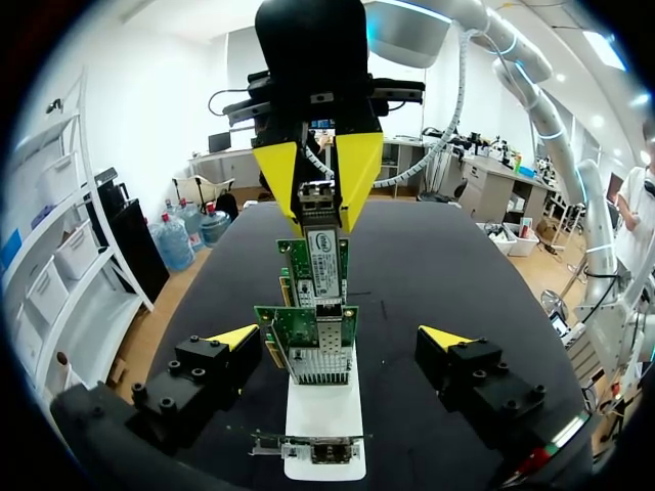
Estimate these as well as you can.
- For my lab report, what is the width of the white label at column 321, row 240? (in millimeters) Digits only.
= 13
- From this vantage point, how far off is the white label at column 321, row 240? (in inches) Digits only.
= 4.2
